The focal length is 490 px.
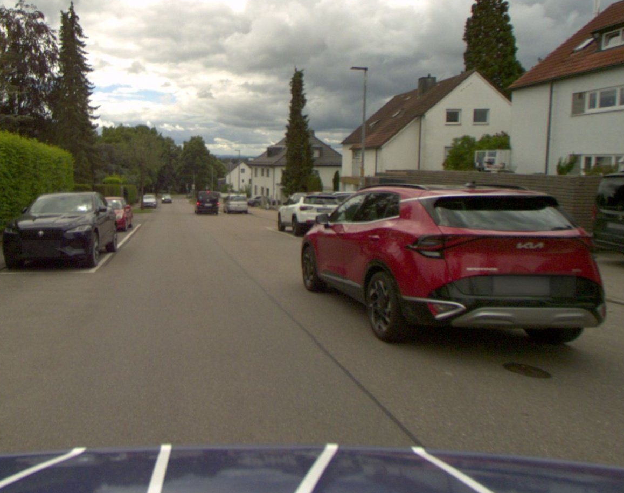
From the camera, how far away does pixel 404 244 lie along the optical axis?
5.11 metres

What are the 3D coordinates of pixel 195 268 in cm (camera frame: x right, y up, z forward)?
(-257, -49, 1057)

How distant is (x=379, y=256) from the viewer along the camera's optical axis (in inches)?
218

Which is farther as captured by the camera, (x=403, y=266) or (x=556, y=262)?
(x=403, y=266)

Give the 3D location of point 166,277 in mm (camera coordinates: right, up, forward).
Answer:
(-2864, -635, 9295)

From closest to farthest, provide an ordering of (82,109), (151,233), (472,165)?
(151,233) → (472,165) → (82,109)

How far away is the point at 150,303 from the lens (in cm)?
722

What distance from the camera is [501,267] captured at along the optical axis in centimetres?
392

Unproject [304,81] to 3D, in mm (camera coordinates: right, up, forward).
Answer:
(-999, 14905, 45029)

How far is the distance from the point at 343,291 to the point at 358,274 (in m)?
0.50

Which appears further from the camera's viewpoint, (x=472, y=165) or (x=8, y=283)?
(x=472, y=165)

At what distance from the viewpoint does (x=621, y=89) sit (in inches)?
937

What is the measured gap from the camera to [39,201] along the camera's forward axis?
15.7m

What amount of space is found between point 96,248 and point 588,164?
902 inches

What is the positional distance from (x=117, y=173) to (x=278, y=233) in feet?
202

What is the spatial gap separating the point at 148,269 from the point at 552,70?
81.4 feet

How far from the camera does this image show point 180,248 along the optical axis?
1428 cm

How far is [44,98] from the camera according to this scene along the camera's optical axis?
129ft

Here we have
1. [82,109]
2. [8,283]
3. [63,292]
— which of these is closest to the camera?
[63,292]

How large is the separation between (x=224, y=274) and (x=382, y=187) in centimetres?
1499

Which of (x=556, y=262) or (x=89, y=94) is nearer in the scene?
(x=556, y=262)

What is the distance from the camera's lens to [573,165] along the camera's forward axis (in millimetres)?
26426

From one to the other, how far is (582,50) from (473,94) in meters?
10.9
